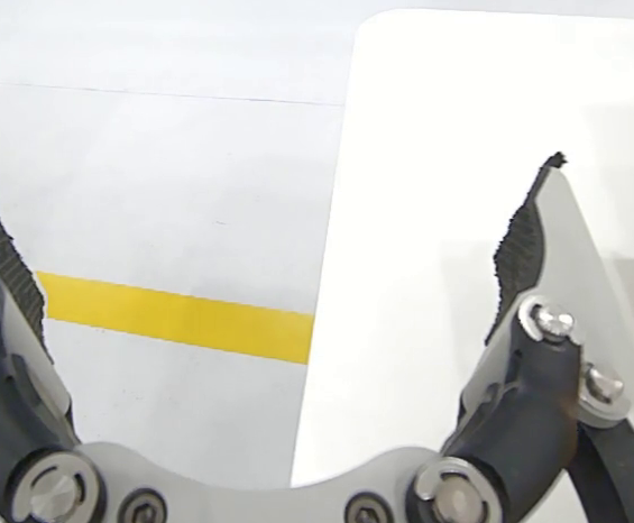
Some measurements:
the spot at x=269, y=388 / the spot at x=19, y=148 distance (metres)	0.923
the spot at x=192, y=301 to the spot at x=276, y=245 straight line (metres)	0.216
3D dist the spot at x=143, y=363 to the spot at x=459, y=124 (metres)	0.867
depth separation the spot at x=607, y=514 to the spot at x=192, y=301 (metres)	1.044
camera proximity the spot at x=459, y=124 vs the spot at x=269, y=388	spot at x=459, y=124
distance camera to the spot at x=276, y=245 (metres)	1.199
